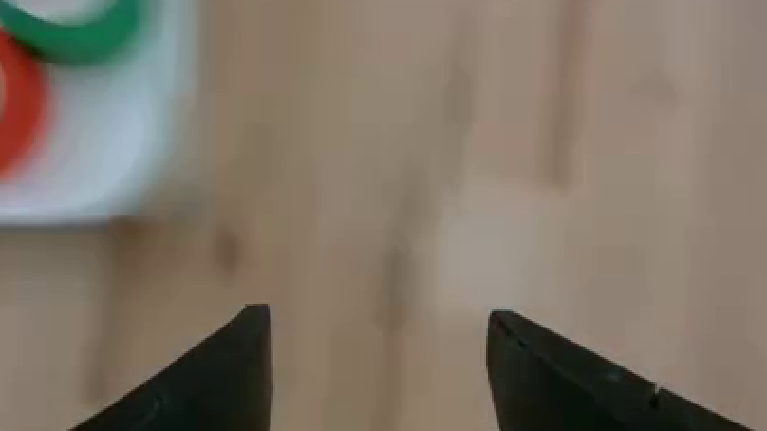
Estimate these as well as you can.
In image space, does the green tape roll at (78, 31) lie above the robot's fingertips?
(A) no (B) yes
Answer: (B)
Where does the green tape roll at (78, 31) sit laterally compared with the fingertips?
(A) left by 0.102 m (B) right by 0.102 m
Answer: (A)
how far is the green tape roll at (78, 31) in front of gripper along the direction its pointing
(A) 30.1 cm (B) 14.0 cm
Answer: (B)
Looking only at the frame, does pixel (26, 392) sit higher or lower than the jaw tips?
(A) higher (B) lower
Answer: (B)
